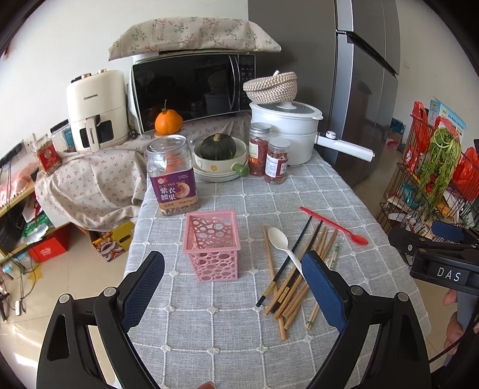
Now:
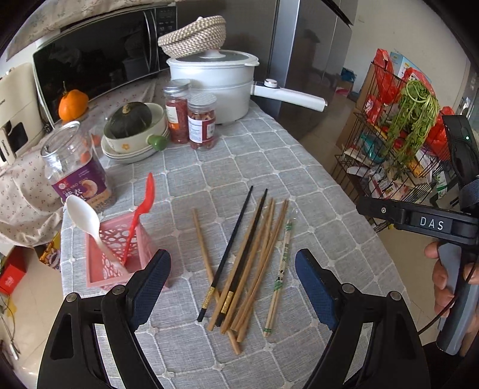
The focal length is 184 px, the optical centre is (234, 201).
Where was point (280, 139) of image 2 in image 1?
[335, 183]
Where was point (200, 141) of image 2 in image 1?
[273, 175]
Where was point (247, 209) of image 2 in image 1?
[306, 232]
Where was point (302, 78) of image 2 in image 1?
[357, 130]
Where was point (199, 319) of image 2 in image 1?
[258, 305]
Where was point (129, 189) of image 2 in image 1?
[211, 202]
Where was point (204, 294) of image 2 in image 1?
[265, 287]
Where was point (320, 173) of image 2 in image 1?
[364, 213]
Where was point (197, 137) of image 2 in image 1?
[272, 172]
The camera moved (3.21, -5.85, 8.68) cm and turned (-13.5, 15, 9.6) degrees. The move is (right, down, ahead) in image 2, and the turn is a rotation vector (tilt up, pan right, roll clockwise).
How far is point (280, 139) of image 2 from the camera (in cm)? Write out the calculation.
Same point in image 1: (335, 183)
Lens distortion: too large to triangulate
Estimated depth ≈ 44.6 cm
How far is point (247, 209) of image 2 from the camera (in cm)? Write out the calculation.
Same point in image 1: (306, 232)
Lens distortion: too large to triangulate
Estimated depth ≈ 32.0 cm
